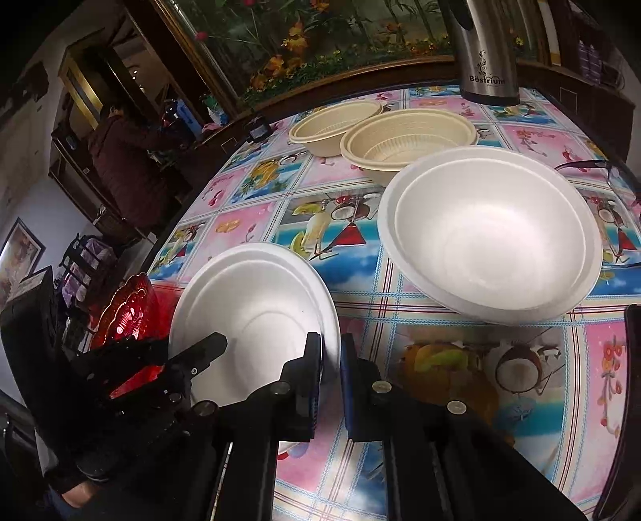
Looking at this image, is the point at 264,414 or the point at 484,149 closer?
the point at 264,414

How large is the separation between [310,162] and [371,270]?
23.8cm

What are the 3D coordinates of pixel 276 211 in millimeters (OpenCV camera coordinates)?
(-64, -81, 299)

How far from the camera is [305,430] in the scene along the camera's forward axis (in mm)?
66

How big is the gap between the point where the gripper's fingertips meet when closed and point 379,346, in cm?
4.5

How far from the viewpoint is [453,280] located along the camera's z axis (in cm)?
16.1

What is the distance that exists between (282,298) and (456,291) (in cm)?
12.2

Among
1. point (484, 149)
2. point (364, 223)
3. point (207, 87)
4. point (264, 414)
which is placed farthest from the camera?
point (207, 87)

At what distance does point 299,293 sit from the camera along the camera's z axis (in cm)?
15.4

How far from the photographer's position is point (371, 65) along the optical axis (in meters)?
0.856

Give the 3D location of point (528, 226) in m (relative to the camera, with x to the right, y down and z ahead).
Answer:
(0.159, -0.039, 0.144)

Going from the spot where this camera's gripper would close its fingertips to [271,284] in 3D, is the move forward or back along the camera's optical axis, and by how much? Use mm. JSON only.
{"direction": "forward", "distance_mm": 36}

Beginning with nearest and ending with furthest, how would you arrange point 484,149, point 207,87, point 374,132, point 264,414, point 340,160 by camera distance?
point 264,414 → point 484,149 → point 374,132 → point 340,160 → point 207,87

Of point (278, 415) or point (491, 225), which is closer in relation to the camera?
point (278, 415)

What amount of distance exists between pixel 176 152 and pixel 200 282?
1.808m

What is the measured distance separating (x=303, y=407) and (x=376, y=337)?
0.098m

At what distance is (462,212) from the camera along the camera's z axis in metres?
0.183

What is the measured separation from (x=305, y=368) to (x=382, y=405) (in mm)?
35

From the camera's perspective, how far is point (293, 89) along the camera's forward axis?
3.427ft

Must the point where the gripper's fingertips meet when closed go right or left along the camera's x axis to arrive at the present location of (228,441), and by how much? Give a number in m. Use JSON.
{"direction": "left", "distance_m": 0.033}

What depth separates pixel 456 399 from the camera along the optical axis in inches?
4.62

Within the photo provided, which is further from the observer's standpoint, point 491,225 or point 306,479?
point 491,225

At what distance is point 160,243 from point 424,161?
508 millimetres

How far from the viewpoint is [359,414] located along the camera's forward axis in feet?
0.228

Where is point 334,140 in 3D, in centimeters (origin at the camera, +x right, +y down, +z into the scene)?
(0.9, -17.7, 28.8)

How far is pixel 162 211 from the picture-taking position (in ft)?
4.351

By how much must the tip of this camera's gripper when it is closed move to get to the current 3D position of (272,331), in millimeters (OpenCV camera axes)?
(-41, 3, 43)
